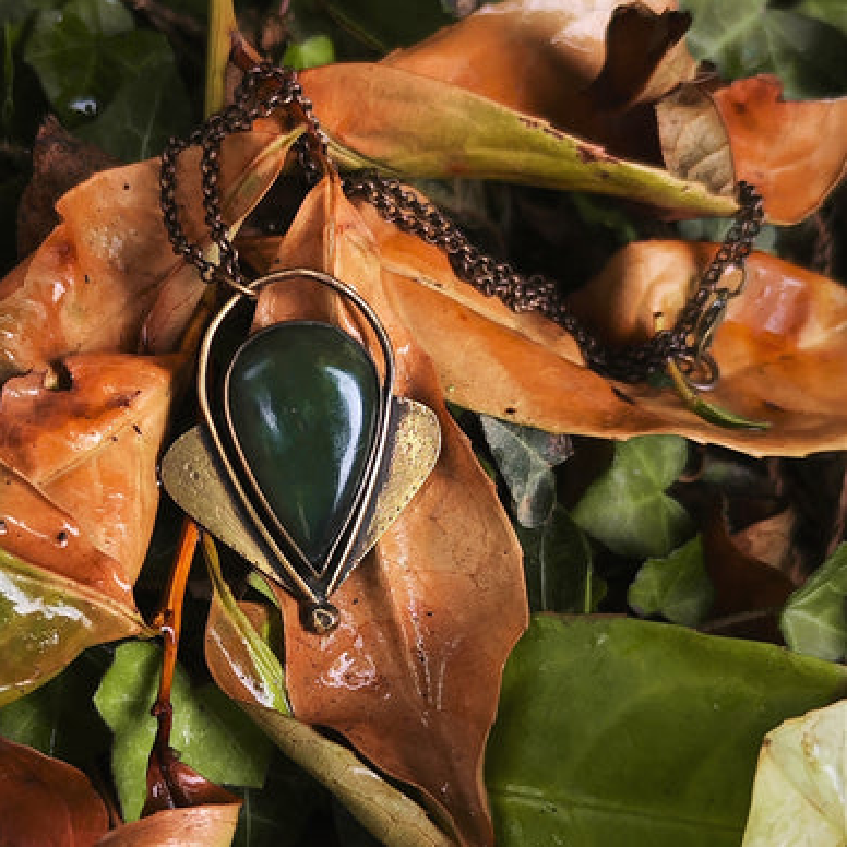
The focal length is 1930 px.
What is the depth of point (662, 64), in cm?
26.8
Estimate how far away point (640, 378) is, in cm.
28.1
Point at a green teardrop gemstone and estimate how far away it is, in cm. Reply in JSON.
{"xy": [304, 426], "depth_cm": 24.8}
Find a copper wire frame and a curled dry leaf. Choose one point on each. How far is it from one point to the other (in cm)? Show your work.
Copper wire frame: pixel (245, 476), depth ≈ 25.5 cm
Curled dry leaf: pixel (409, 579), depth ≈ 26.0 cm
Gap across the image ≈ 2.6 cm
Depth gap = 26.0 - 25.5 = 0.5 cm
Total distance = sqrt(gap across the image^2 + depth gap^2) = sqrt(2.6^2 + 0.5^2) = 2.6 cm
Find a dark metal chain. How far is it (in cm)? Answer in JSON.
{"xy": [452, 241], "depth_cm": 27.0}
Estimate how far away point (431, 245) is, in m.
0.271
